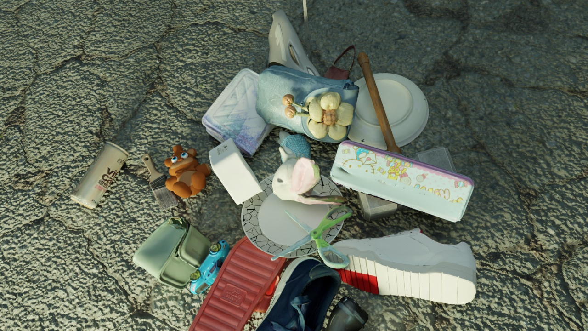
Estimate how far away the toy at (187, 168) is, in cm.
84.3
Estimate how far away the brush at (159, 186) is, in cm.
86.8
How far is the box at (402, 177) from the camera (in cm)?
66.9
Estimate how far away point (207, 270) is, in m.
0.733
